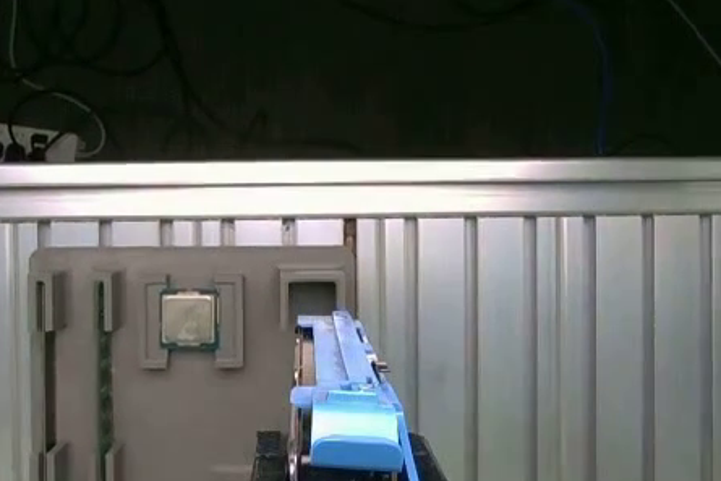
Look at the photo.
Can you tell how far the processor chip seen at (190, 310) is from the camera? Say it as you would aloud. Forty centimetres
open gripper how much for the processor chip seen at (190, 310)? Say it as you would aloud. Four centimetres
